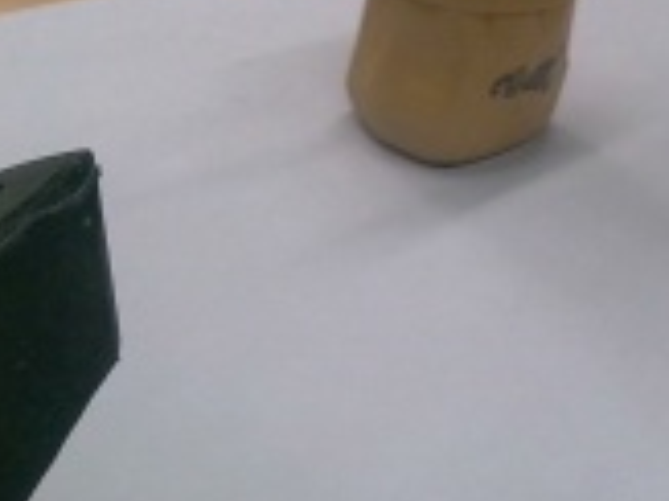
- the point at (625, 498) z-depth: 8.2 inches
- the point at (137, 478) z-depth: 8.3 inches
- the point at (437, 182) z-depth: 12.3 inches
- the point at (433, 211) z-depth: 11.8 inches
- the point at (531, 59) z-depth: 12.0 inches
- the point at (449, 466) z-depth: 8.5 inches
